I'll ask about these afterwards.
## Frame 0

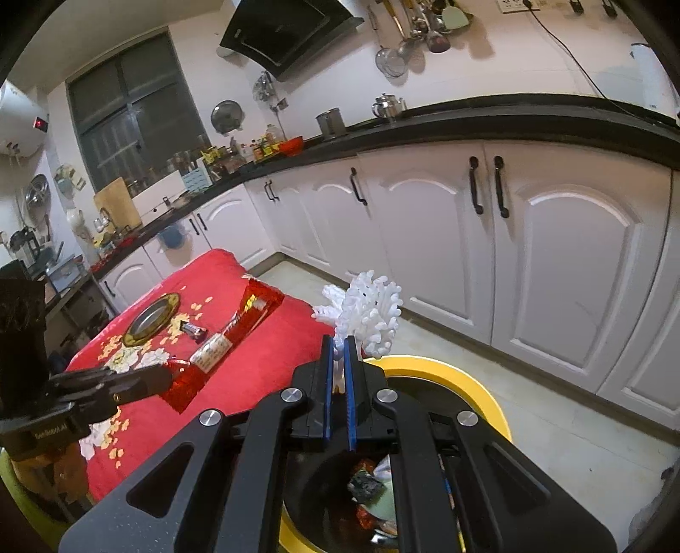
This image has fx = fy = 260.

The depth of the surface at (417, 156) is 53.3 centimetres.
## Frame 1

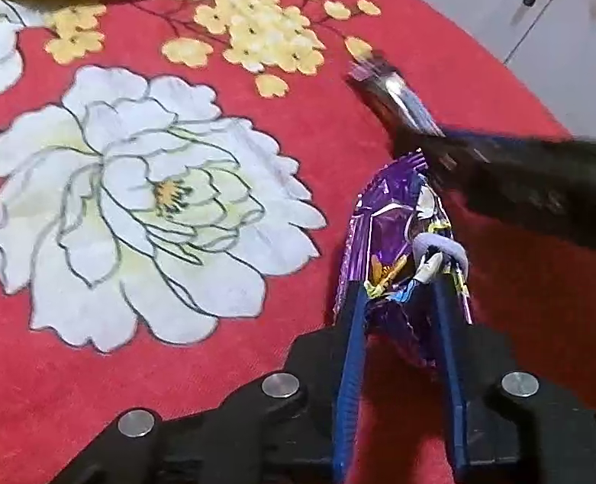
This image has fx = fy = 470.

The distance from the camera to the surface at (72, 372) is 10.8 centimetres.
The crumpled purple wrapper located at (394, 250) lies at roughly 13.4 centimetres from the camera.
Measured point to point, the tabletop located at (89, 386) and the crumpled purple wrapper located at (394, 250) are 9.3 centimetres apart.
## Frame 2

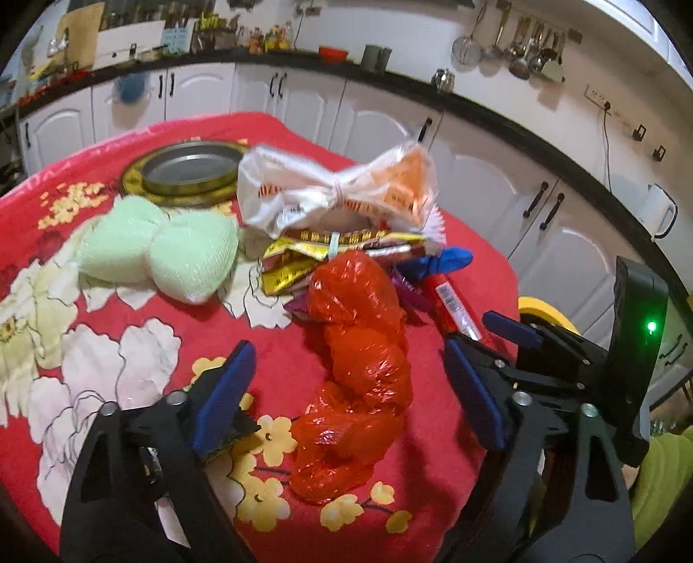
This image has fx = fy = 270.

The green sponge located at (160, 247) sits 14.6 centimetres from the camera.
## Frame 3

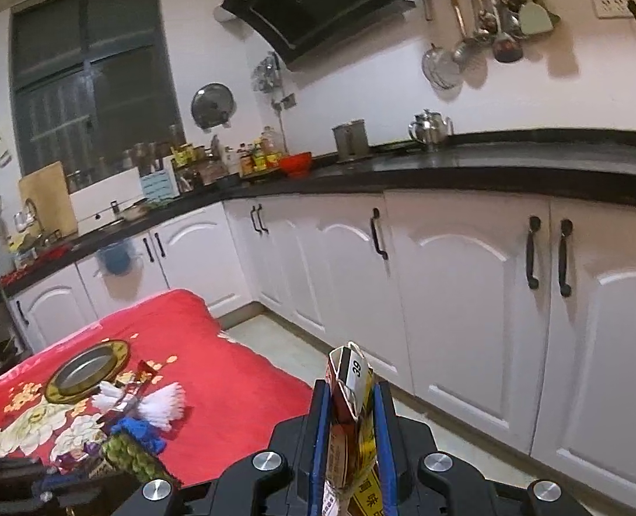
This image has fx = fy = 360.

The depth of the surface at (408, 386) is 96.7 centimetres.
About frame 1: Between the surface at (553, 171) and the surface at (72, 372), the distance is 13.8 centimetres.
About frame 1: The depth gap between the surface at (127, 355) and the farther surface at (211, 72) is 7.4 centimetres.
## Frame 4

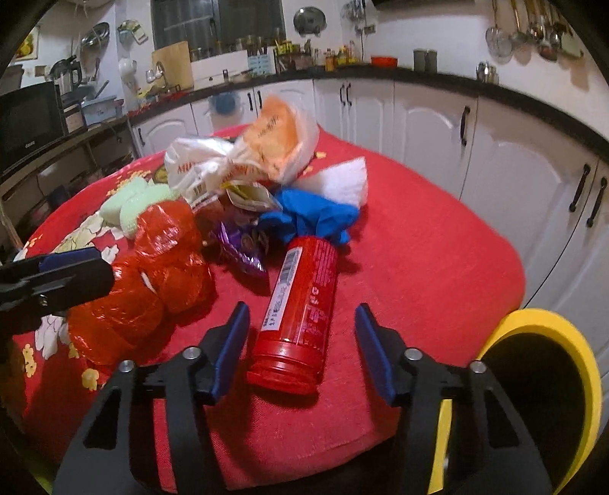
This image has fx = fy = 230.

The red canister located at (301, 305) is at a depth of 11.4 centimetres.
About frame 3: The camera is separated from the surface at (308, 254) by 121.0 centimetres.
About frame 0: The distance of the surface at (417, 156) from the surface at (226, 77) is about 230.2 centimetres.
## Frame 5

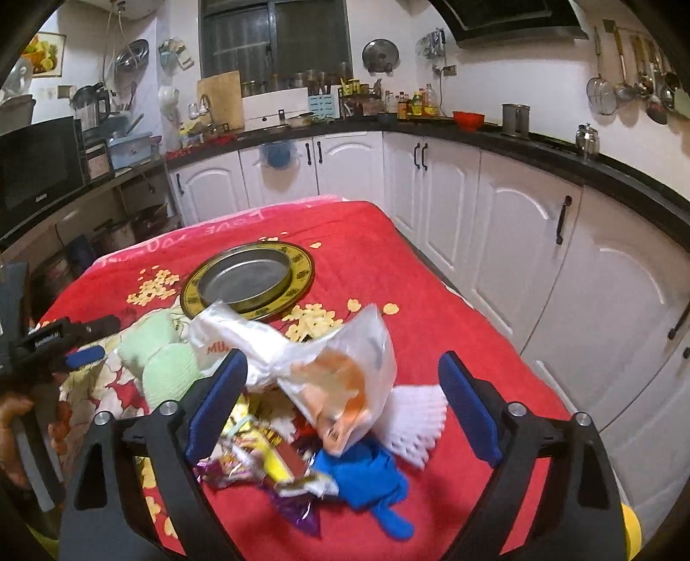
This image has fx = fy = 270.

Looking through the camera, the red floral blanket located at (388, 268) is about 35.1 centimetres away.
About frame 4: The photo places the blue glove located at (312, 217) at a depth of 15.1 centimetres.
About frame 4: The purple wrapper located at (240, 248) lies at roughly 15.1 centimetres from the camera.
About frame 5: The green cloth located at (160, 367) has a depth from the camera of 19.6 centimetres.
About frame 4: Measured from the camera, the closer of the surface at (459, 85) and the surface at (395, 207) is the surface at (395, 207).
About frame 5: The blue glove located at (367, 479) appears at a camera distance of 12.7 centimetres.
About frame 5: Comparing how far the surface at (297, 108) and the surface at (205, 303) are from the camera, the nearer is the surface at (205, 303).
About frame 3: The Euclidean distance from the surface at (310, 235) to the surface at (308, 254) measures 8.7 centimetres.
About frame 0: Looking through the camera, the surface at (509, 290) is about 52.8 centimetres away.
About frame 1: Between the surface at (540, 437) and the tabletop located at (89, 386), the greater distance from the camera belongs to the tabletop located at (89, 386).
